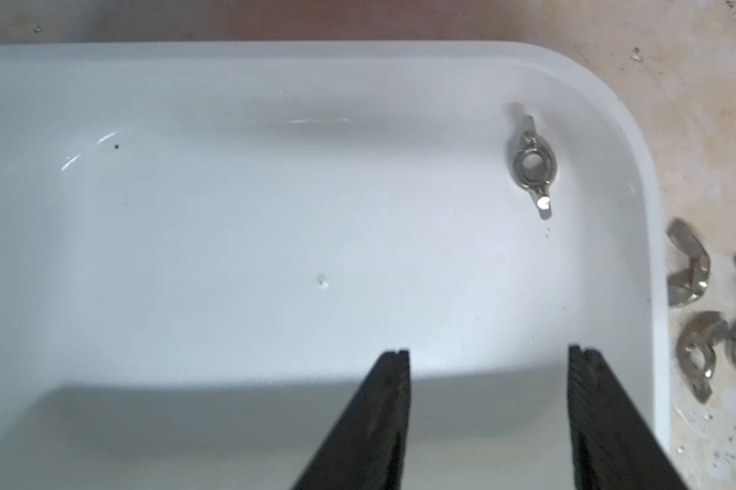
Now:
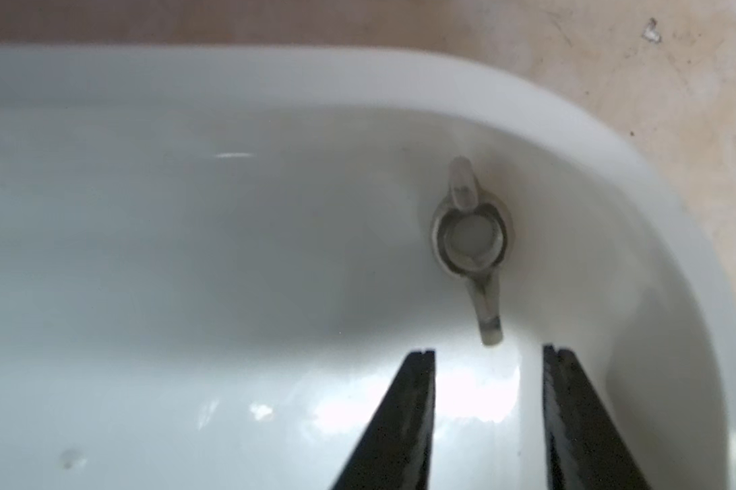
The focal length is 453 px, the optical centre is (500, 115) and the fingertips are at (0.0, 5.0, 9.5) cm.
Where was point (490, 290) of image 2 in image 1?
[545, 193]
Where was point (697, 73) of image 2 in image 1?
[666, 79]
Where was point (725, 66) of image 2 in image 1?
[684, 74]
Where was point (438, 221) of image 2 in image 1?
[515, 154]
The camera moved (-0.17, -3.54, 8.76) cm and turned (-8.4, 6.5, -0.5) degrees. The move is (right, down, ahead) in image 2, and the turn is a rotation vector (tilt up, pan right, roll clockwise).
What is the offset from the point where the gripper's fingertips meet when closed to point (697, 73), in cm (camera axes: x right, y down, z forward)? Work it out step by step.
Same point in image 1: (666, 79)
Lens distortion: small
Without the rotation = (666, 79) rotated by (8.4, -6.5, 0.5) degrees = (613, 14)
Shift in x = 613 − 697 = -84 px
Pixels from centre = 613 − 500 = 113 px
Depth = (focal length × move right − pixels from centre × move ahead) / shift = (453 × (-0.17) − 113 × 8.76) / (-84) = (-77.01 − 989.88) / (-84) = -1066.89 / (-84) = 12.7 cm
Right of the camera = (x − centre x) × depth / focal length = (697 − 500) × 12.7 / 453 = 5.5 cm
Down from the camera = (y − centre y) × depth / focal length = (73 − 115) × 12.7 / 453 = -1.2 cm
Offset = (right, down, depth) − fingertips = (5.5, -1.2, 12.7) − (0.0, 5.0, 9.5) = (5.5, -6.2, 3.2) cm
Between the fingers? no
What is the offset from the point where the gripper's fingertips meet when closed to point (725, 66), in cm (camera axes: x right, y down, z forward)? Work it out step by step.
Same point in image 1: (684, 74)
Lens distortion: small
Without the rotation = (684, 74) rotated by (8.4, -6.5, 0.5) degrees = (631, 10)
Shift in x = 631 − 725 = -94 px
Pixels from centre = 631 − 500 = 131 px
Depth = (focal length × move right − pixels from centre × move ahead) / shift = (453 × (-0.17) − 131 × 8.76) / (-94) = (-77.01 − 1147.56) / (-94) = -1224.57 / (-94) = 13.0 cm
Right of the camera = (x − centre x) × depth / focal length = (725 − 500) × 13.0 / 453 = 6.5 cm
Down from the camera = (y − centre y) × depth / focal length = (66 − 115) × 13.0 / 453 = -1.4 cm
Offset = (right, down, depth) − fingertips = (6.5, -1.4, 13.0) − (0.0, 5.0, 9.5) = (6.5, -6.4, 3.5) cm
Between the fingers? no
